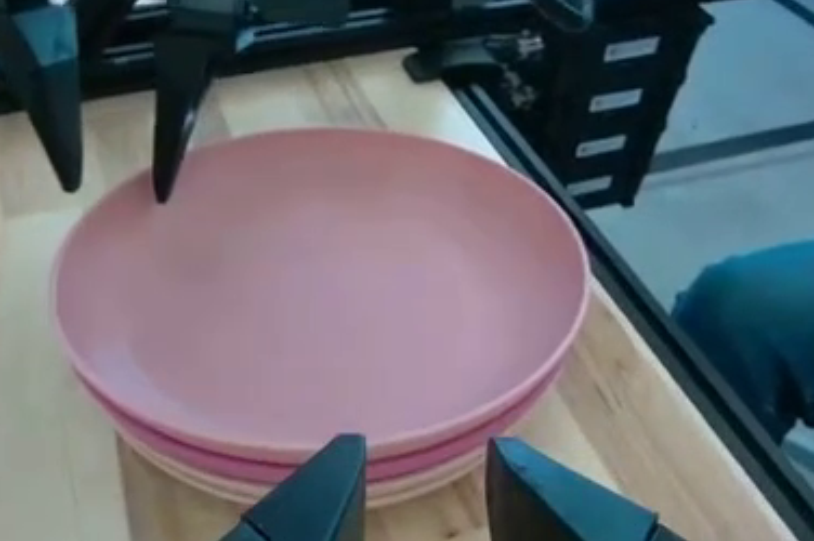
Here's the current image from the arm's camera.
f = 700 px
- L/R offset to the salmon-pink plate near (345, 291) from the tips?
- left 0.019 m
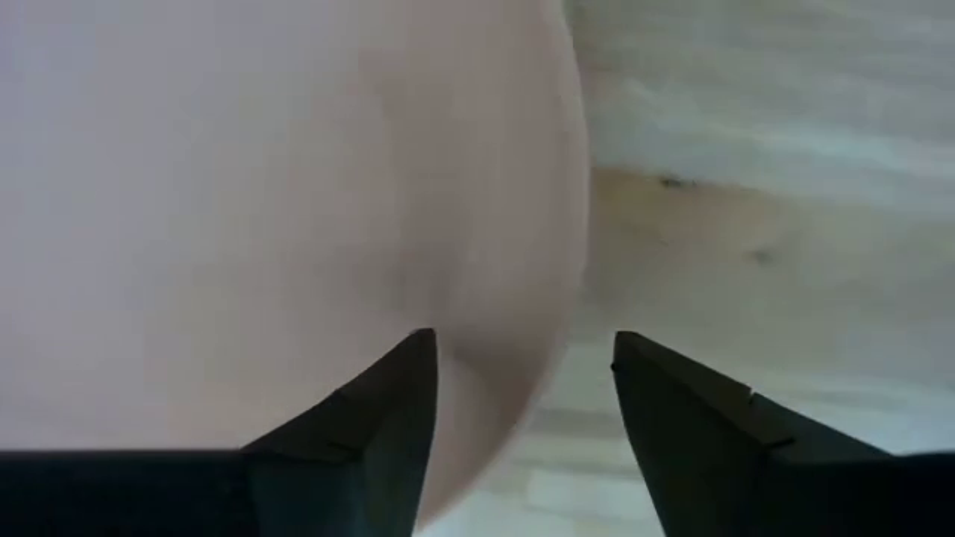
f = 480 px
- L/R offset to the round plate near (293, 184) from the tips?
- left 0.055 m
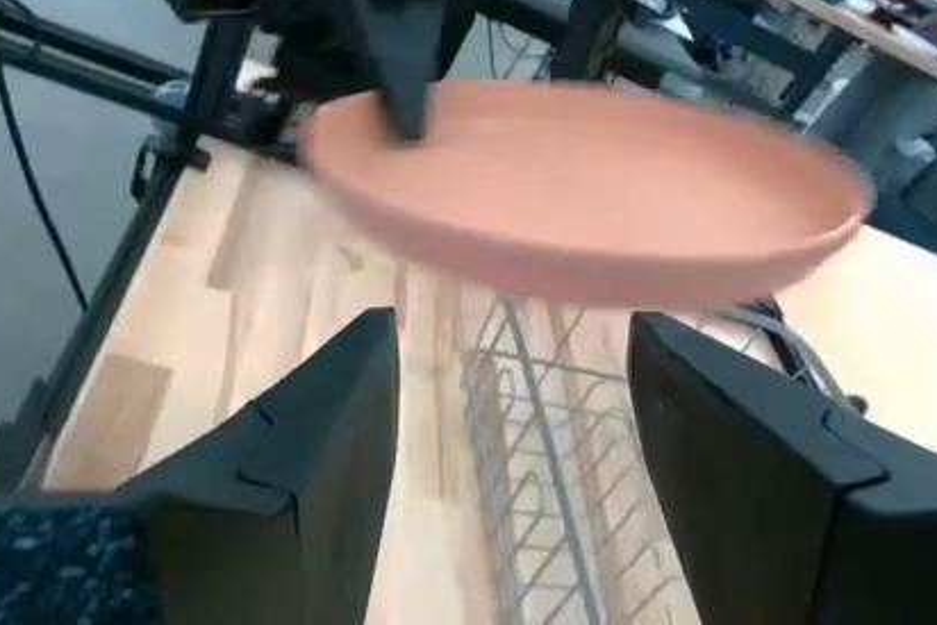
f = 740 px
- L/R offset to the salmon-pink plate near (590, 196) from the tips?
- right 0.042 m
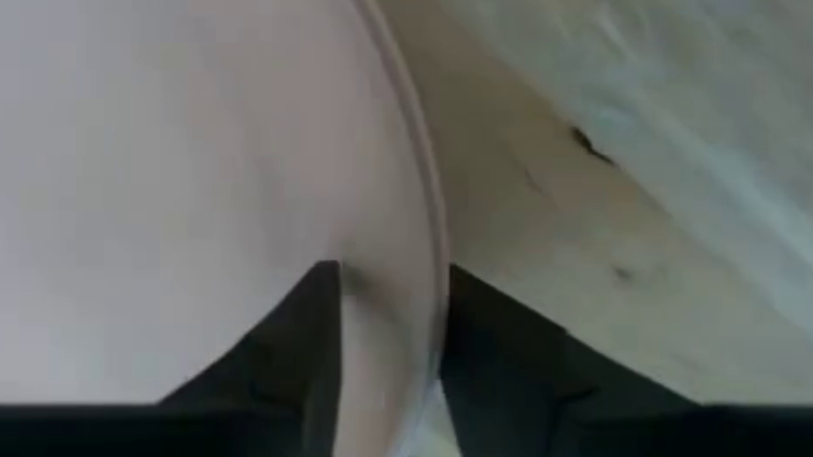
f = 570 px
- L/R offset to the round plate near (95, 125) from the tips?
- left 0.063 m
